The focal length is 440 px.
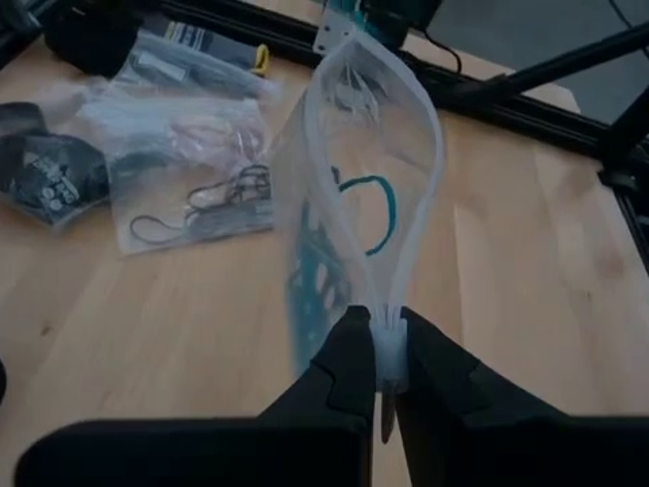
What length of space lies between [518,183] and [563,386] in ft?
0.85

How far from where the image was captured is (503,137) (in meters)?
0.59

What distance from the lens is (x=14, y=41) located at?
17.61 inches

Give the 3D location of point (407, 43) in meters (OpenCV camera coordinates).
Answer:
(0.127, -0.304, 0.662)

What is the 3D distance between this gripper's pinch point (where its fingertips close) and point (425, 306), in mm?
288

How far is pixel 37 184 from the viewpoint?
0.33 metres

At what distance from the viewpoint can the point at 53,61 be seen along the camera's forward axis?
0.46 metres

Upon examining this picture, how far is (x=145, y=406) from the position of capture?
0.28m

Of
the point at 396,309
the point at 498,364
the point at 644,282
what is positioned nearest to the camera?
the point at 396,309

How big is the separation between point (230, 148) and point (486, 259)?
27.7 centimetres

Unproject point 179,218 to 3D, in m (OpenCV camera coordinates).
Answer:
(-0.121, -0.021, 0.373)

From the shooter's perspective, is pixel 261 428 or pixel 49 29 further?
pixel 49 29

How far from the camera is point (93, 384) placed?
0.936 ft

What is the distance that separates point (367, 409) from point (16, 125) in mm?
426

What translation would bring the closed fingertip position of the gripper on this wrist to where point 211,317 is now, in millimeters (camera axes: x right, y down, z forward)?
(-99, 35, 223)

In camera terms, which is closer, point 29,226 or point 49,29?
point 29,226

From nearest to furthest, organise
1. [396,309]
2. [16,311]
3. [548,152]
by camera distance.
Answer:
[396,309], [16,311], [548,152]

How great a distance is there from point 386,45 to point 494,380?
1.847 feet

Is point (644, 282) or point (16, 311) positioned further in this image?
point (644, 282)

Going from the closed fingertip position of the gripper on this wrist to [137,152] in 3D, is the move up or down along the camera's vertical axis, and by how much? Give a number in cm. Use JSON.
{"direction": "up", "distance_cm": 9.7}

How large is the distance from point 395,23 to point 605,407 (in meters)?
0.46

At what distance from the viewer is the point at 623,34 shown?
0.50 m

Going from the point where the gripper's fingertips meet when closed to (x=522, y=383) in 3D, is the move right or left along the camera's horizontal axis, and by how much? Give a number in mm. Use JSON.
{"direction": "right", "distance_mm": 153}

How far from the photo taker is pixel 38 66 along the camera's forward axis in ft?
1.47

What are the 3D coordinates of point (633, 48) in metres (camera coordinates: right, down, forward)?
(0.367, -0.232, 0.500)

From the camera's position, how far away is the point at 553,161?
58.2cm

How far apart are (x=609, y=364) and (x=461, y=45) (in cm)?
238.8
